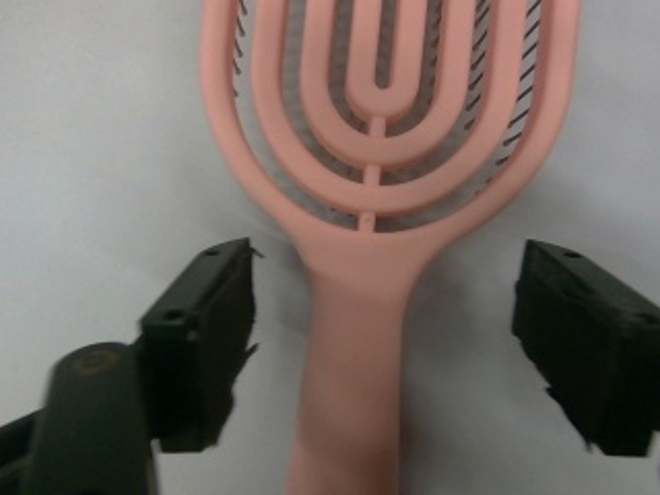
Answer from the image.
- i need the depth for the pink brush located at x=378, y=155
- 9.0 cm
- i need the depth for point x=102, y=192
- 12.0 cm
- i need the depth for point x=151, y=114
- 12.1 cm
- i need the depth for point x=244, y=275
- 8.6 cm
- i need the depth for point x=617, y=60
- 12.0 cm
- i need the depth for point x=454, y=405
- 11.7 cm
